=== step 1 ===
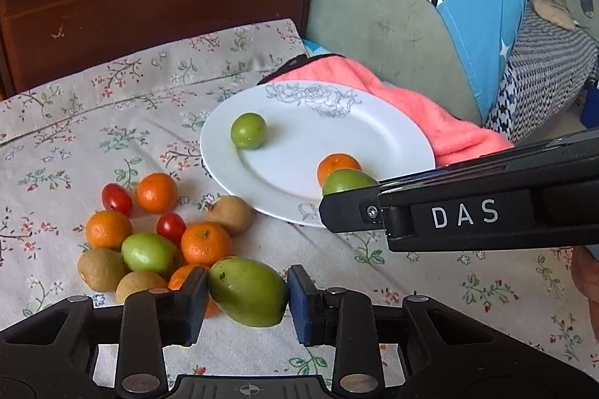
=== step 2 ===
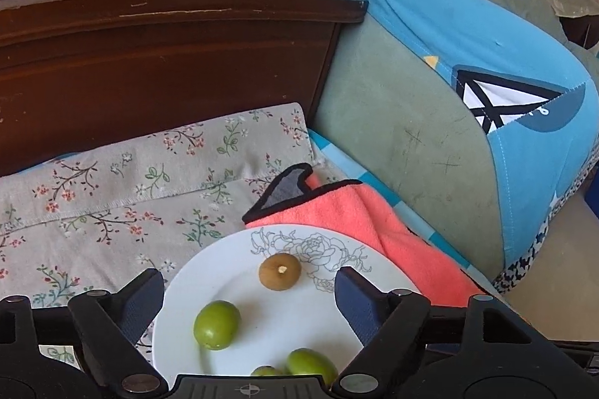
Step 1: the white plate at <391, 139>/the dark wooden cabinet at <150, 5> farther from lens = the dark wooden cabinet
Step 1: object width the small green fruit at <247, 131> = 3.0cm
